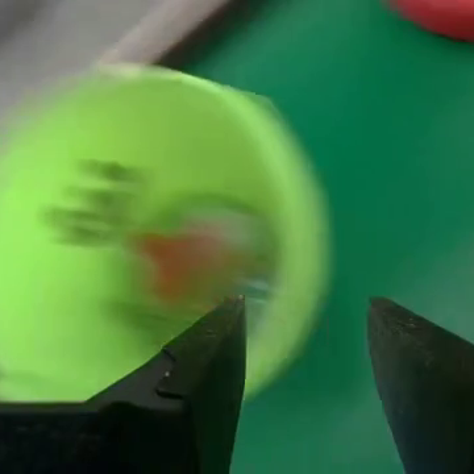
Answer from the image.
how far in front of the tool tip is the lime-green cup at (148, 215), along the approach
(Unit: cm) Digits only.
16.8
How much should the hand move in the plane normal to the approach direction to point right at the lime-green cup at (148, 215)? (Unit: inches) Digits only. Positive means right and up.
(-3.5, -0.9)
